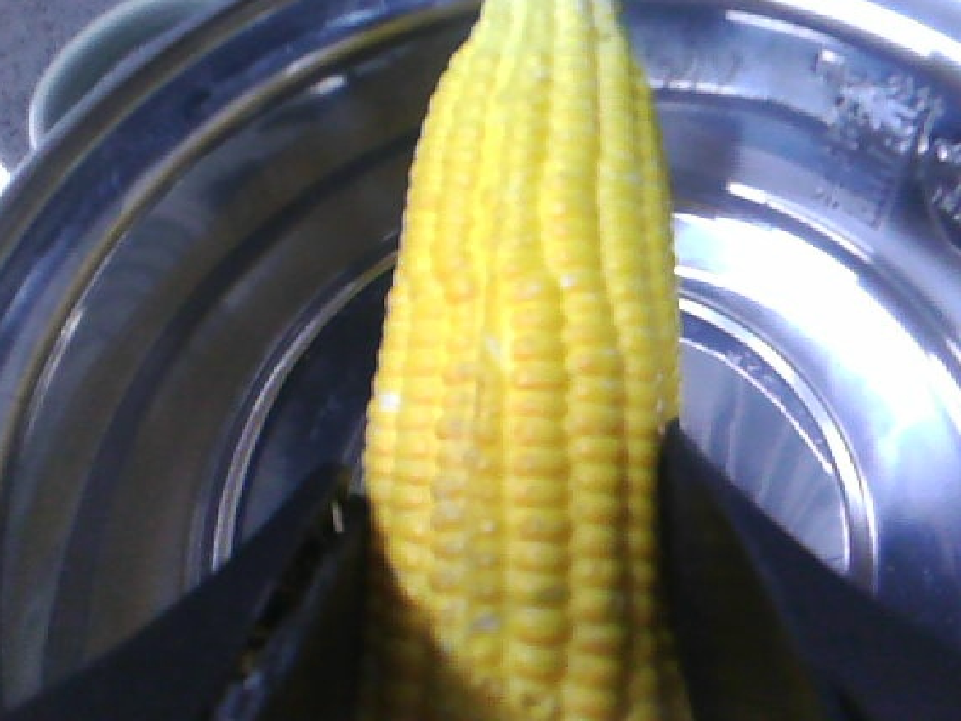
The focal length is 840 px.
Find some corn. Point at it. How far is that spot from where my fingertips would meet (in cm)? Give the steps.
Where the fingertips would meet: pixel (516, 523), depth ~ 11.7 cm
Corn: pixel (524, 398), depth ~ 9.4 cm
Forward = object depth - fingertip depth = 9.4 - 11.7 = -2.3 cm
Right of the fingertips ~ 0.0 cm
Down from the fingertips ~ -2.0 cm
Distance = sqrt(forward**2 + right**2 + down**2) = sqrt((-2.3)**2 + 0.0**2 + (-2.0)**2) = 3.0 cm
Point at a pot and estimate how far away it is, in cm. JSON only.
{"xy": [172, 279], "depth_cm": 19.2}
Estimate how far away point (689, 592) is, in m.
0.079
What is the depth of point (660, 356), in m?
0.104
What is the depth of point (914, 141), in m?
0.180
